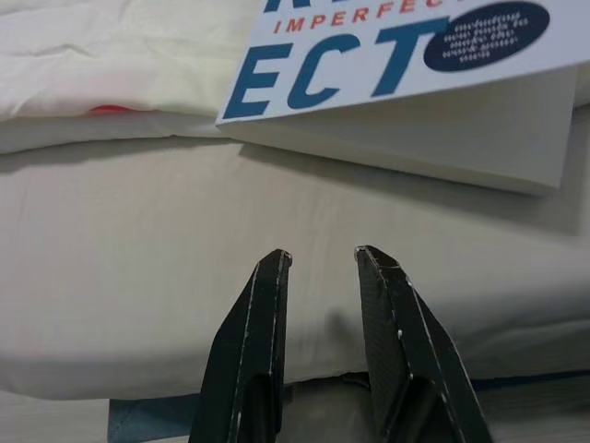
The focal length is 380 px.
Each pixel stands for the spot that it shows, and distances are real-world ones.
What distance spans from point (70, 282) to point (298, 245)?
11.8 centimetres

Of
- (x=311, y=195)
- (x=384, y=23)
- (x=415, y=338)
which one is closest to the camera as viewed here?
(x=415, y=338)

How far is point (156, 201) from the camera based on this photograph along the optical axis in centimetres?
18.9

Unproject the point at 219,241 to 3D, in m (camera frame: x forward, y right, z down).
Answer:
(0.175, -0.036, 0.011)

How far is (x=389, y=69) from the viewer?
0.134 metres

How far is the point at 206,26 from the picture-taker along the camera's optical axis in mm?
190

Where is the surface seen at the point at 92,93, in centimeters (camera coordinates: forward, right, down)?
(18.3, -10.1, -6.1)

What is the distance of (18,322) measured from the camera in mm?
187

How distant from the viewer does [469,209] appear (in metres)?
0.157

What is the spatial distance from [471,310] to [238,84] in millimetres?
141

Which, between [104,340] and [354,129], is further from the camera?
[104,340]

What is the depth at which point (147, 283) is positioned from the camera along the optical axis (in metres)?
0.176

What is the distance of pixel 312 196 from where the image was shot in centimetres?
17.2

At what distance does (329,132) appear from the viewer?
0.504ft

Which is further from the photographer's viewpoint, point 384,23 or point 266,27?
point 266,27

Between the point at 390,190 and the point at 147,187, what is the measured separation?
4.78 inches

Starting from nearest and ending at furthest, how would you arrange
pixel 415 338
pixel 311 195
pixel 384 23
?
pixel 415 338 → pixel 384 23 → pixel 311 195

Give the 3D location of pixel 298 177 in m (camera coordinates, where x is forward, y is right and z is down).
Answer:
(0.178, 0.000, -0.019)

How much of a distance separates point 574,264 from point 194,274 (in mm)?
157

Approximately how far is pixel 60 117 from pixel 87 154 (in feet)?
0.074

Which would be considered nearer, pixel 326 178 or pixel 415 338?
pixel 415 338

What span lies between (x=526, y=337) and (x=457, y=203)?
0.224ft

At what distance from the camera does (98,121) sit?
19.3cm
